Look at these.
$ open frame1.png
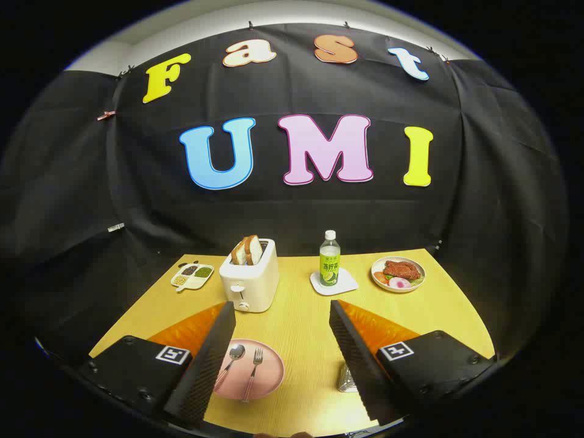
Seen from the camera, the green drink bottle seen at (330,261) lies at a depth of 552 mm.
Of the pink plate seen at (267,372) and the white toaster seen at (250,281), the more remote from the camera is the white toaster.
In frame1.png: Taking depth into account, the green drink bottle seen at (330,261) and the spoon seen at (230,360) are 404 mm apart.
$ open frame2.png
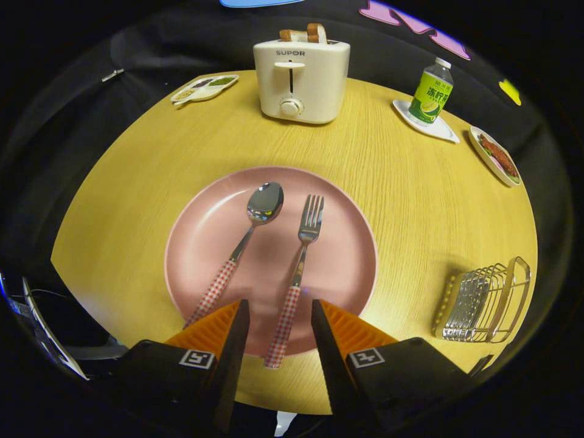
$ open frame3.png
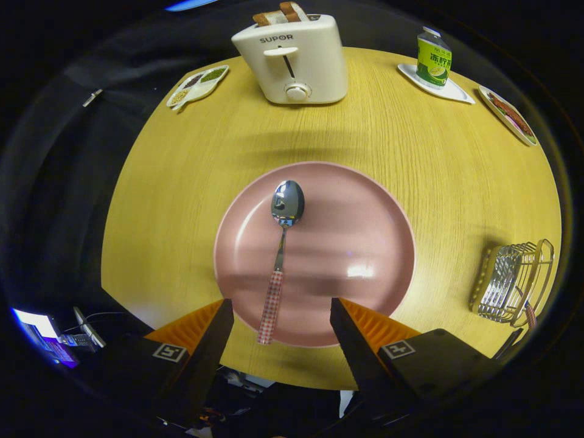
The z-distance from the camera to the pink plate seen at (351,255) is 191 mm.
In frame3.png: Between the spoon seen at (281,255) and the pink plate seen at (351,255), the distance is 72 mm.
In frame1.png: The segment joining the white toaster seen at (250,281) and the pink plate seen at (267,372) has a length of 260 mm.
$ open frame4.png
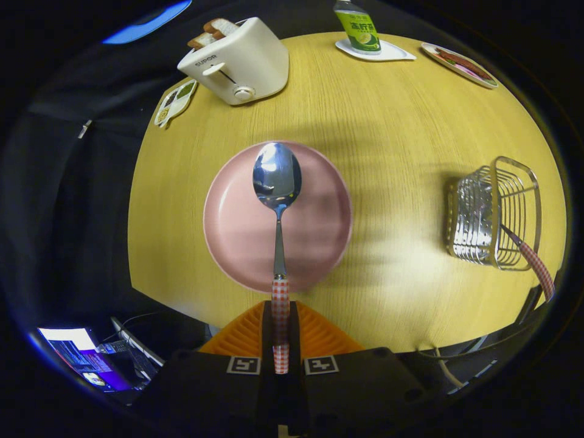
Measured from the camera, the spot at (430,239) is 188 mm away.
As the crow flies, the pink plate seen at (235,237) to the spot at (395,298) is 229 mm.
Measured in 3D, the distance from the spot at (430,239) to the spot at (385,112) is 196 mm.
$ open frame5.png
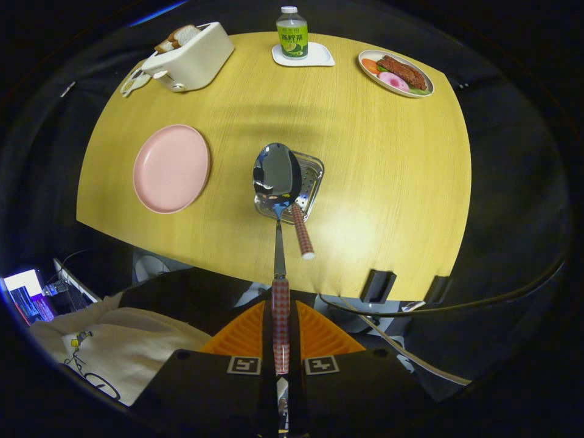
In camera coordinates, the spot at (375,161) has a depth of 328 mm.
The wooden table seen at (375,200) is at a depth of 335 mm.
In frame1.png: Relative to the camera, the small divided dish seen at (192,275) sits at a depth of 682 mm.
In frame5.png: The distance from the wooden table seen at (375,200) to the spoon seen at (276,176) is 252 mm.
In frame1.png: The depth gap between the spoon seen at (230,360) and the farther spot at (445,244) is 521 mm.
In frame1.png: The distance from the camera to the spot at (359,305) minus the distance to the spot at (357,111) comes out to -133 mm.
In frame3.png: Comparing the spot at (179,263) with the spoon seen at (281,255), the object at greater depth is the spot at (179,263).
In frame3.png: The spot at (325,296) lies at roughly 187 mm from the camera.
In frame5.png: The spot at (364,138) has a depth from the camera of 325 mm.
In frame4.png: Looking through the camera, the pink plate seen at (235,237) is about 271 mm away.
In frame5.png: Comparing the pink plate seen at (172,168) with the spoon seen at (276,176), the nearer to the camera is the spoon.
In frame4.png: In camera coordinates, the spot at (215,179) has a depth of 266 mm.
